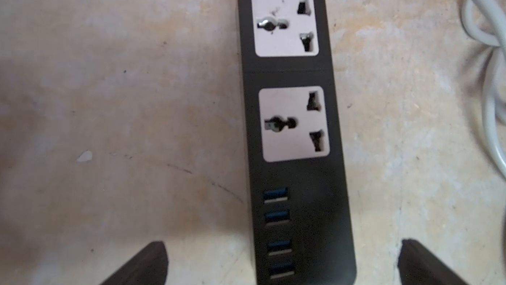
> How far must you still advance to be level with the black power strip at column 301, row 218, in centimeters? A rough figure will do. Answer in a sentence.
For the fingertips to be even with the black power strip at column 301, row 218, the arm must advance 2 centimeters.
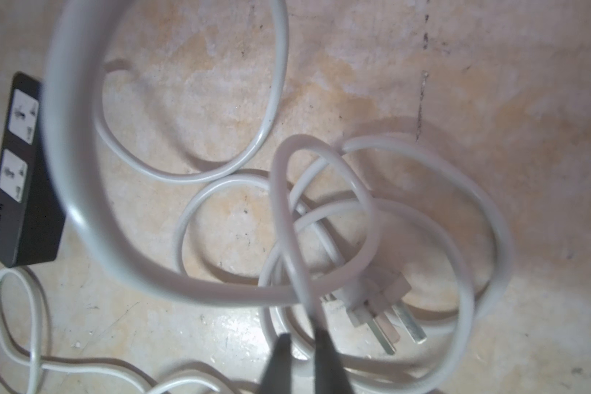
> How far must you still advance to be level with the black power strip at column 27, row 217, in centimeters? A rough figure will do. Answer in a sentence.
For the fingertips to be even with the black power strip at column 27, row 217, the arm must advance 13 centimeters.
